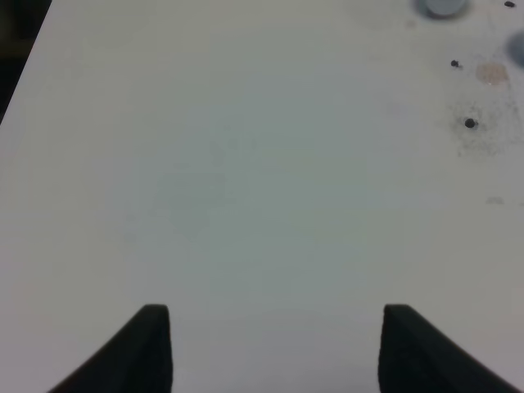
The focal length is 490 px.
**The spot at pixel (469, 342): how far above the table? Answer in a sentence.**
The spot at pixel (469, 342) is 0 millimeters above the table.

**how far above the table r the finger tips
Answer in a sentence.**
The fingertips are 221 millimeters off the table.

